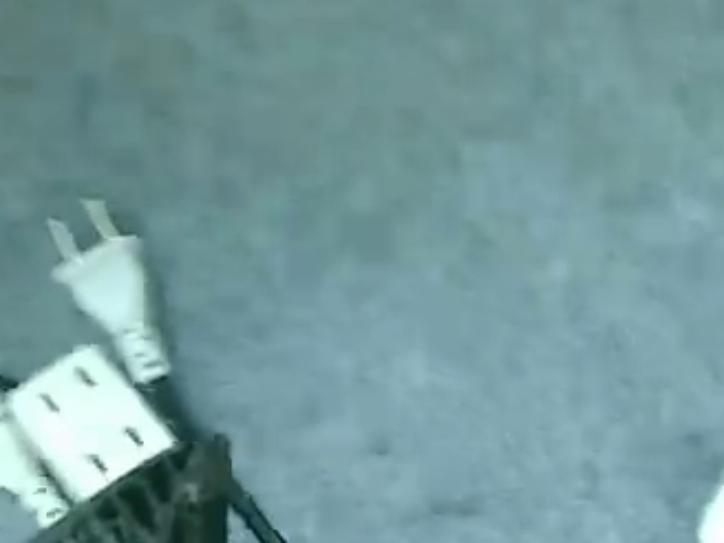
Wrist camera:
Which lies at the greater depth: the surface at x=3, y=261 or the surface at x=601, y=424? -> Probably the surface at x=3, y=261.
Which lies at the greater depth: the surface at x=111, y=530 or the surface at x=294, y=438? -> Probably the surface at x=294, y=438.
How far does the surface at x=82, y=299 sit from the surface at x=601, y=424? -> Around 156 millimeters, point to point.
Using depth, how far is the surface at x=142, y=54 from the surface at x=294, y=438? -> 122 millimeters or so.
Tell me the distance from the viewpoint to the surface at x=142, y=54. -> Around 294 millimeters.
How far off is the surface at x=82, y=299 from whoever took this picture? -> The camera is 300 millimeters from the surface at x=82, y=299.
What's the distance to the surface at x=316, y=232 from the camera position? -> I'd estimate 274 millimeters.
